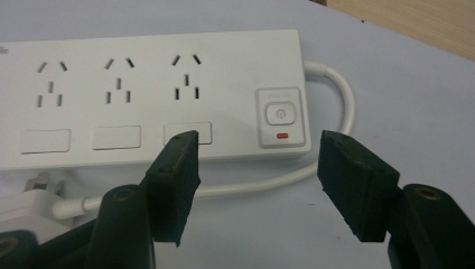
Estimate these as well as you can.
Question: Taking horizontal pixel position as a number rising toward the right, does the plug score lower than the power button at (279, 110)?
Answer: Yes

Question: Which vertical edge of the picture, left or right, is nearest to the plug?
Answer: Left

